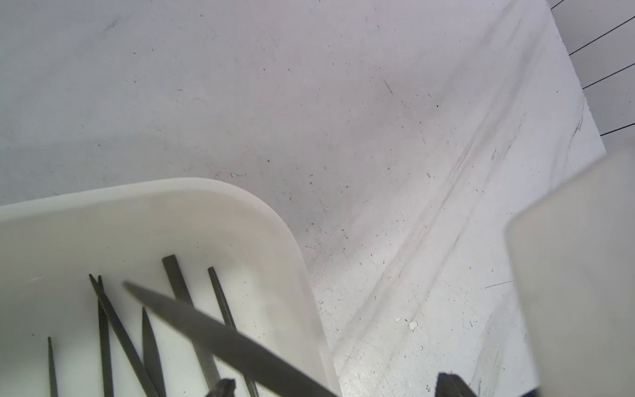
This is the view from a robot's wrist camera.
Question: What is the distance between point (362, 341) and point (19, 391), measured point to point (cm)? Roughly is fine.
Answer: 19 cm

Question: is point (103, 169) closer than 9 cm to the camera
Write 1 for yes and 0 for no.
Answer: 0

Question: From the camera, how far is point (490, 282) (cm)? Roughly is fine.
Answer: 31 cm

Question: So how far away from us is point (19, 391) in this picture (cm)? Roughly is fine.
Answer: 15 cm

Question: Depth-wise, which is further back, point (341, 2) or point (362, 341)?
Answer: Point (341, 2)

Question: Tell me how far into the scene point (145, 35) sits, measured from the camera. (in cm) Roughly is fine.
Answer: 21 cm

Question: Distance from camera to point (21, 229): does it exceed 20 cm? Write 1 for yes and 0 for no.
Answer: 0

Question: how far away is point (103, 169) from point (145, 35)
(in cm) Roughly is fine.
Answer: 9 cm

